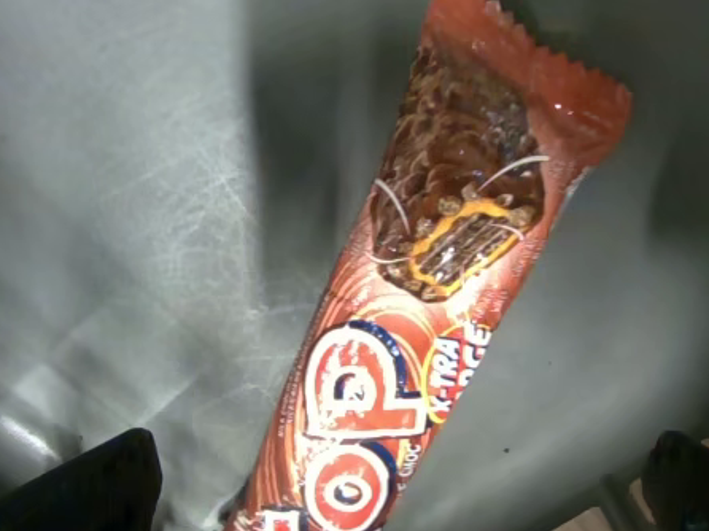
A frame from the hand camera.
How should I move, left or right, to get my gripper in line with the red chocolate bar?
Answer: The red chocolate bar? right.
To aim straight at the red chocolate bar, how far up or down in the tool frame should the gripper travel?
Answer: Should be 0.055 meters up.
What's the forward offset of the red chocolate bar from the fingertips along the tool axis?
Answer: 0.040 meters or so.
